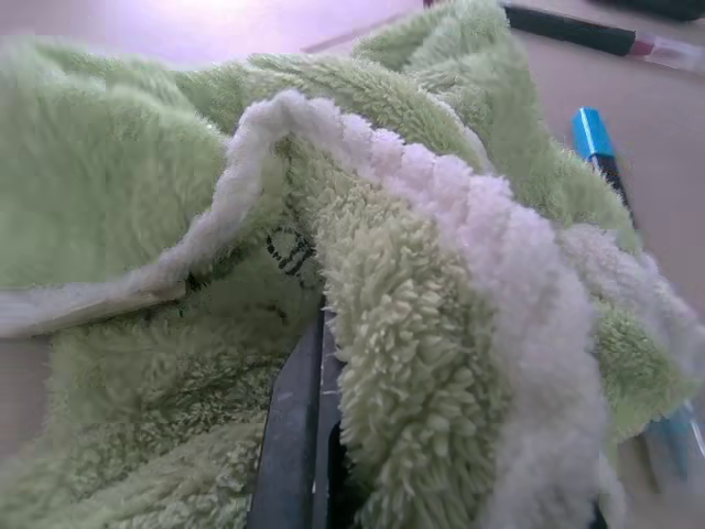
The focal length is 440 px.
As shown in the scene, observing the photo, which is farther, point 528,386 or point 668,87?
point 668,87

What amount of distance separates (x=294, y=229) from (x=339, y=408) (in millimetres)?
45

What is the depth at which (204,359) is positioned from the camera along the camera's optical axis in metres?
0.092

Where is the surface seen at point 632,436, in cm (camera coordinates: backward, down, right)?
(-9.9, 3.9, 6.5)

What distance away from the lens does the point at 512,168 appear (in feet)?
0.431

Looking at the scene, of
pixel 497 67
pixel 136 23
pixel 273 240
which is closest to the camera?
pixel 273 240

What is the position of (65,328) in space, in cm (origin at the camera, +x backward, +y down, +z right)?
(-10.0, 1.4, -6.7)

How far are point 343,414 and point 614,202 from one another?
125 millimetres

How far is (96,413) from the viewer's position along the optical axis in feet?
0.297

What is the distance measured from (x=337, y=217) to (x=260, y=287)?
2.9cm

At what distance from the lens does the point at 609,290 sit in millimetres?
109

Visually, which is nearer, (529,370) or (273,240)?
(529,370)

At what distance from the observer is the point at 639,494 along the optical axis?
0.092 m

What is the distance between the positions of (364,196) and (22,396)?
0.078 metres

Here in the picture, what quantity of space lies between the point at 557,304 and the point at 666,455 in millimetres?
61

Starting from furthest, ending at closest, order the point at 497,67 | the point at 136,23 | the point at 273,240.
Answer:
the point at 136,23, the point at 497,67, the point at 273,240

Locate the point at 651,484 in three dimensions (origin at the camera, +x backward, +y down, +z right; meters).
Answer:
(-0.093, 0.048, 0.065)

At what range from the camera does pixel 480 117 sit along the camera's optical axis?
123 mm

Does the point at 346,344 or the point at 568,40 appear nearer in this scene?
the point at 346,344

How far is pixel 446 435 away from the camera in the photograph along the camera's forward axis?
2.49 inches

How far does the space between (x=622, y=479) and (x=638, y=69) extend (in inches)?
7.99

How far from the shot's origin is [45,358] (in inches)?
3.88

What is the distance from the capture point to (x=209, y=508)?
6.8 cm
